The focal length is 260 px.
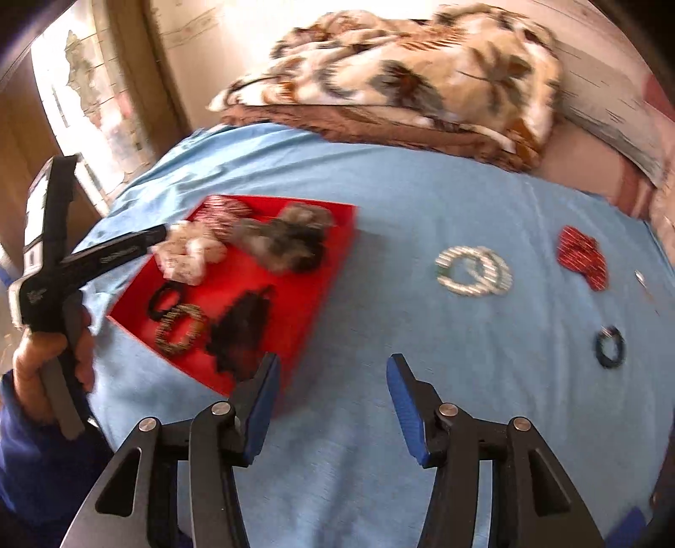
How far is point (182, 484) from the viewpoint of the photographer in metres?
0.15

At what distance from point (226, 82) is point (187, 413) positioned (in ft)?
3.97

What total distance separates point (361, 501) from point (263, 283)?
0.23 meters

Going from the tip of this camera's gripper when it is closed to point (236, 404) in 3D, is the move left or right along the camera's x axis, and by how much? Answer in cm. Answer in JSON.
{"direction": "left", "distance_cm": 3.4}

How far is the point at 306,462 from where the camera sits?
165 millimetres

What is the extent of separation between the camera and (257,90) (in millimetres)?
496

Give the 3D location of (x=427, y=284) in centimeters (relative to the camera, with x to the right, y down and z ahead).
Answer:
(9.8, -0.7, 25.6)

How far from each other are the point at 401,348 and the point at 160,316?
26.2 centimetres

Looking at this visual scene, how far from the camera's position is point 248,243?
23.7 centimetres

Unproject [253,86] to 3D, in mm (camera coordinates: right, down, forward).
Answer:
(-217, -559, 521)

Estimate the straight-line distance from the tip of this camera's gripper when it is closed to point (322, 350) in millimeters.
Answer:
97

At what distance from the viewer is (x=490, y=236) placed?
0.28 metres

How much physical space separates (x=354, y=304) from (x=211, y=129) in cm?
83.5

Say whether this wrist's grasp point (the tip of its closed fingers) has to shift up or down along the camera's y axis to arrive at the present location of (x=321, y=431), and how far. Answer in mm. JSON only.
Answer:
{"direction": "down", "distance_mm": 72}

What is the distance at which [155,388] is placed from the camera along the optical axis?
0.21 m

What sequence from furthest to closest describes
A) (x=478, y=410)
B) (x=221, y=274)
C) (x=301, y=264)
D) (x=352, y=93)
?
(x=352, y=93), (x=221, y=274), (x=301, y=264), (x=478, y=410)

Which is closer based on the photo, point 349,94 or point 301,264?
point 301,264

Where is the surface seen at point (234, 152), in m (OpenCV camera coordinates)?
(-0.235, -0.330, 0.522)

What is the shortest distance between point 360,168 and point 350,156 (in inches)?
2.21

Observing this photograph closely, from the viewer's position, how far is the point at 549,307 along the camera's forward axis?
21.4 centimetres

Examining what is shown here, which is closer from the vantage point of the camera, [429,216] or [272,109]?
[429,216]

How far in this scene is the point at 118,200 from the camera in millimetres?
497

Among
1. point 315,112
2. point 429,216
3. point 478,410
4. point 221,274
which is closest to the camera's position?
point 478,410

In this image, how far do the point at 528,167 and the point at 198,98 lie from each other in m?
1.31

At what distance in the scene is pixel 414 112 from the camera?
15.55 inches

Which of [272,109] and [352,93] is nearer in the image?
[352,93]

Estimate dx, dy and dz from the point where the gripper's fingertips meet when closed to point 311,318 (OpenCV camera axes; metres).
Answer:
(-0.020, -0.013, 0.091)
